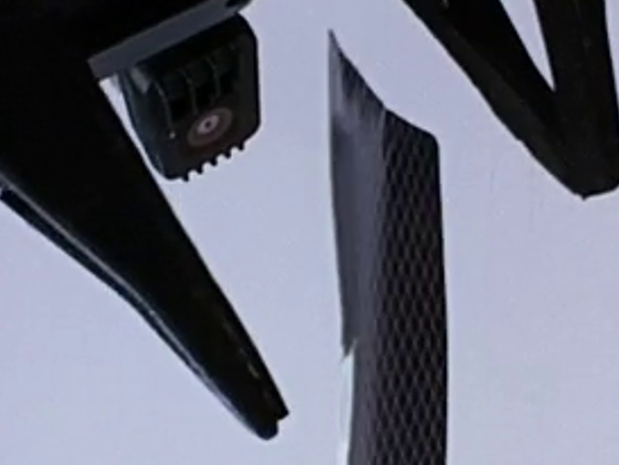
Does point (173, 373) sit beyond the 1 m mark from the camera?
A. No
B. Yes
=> A
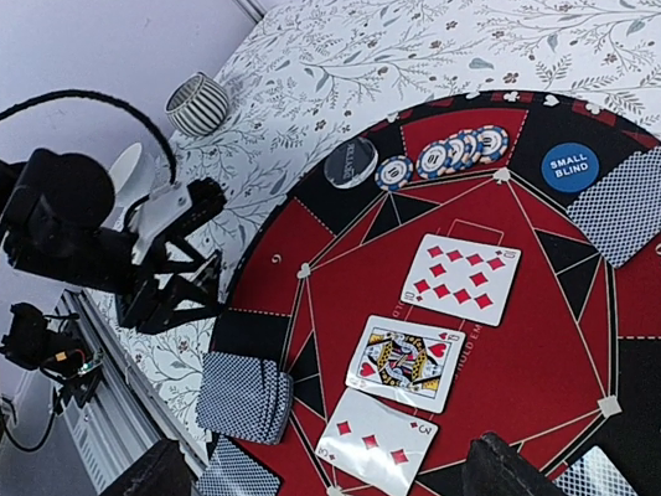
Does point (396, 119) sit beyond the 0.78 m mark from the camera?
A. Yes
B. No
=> B
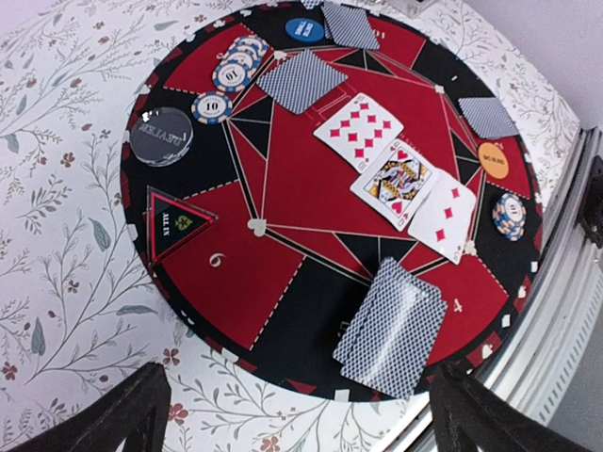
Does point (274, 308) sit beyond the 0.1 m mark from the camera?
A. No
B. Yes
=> B
